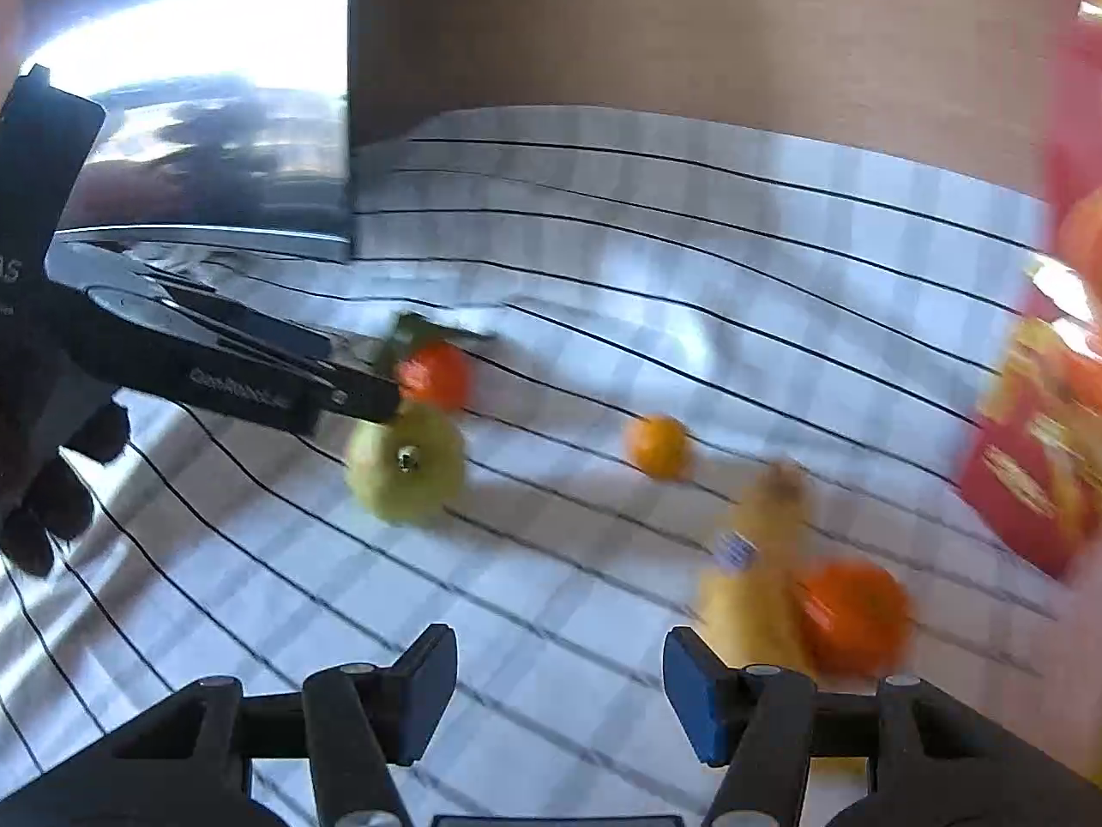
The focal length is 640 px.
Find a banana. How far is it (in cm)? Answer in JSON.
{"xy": [747, 616], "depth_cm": 22.0}
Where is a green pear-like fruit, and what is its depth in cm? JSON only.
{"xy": [404, 469], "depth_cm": 27.8}
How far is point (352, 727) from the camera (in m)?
0.074
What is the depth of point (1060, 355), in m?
0.224
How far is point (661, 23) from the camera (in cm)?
31.2
